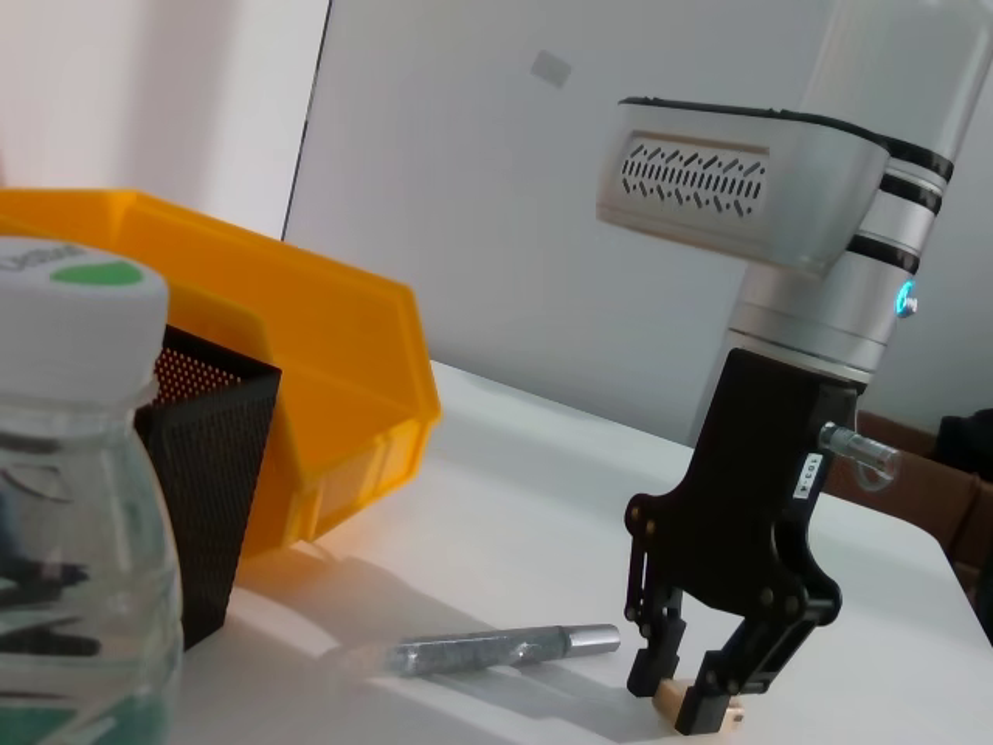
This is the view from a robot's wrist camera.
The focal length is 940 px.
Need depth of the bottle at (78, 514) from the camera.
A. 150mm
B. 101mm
A
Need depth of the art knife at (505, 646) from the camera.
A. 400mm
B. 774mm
A
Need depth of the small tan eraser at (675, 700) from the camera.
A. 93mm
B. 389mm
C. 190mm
B
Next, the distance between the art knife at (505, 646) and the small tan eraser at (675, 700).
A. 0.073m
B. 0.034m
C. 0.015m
A
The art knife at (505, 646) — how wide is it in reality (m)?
0.015m
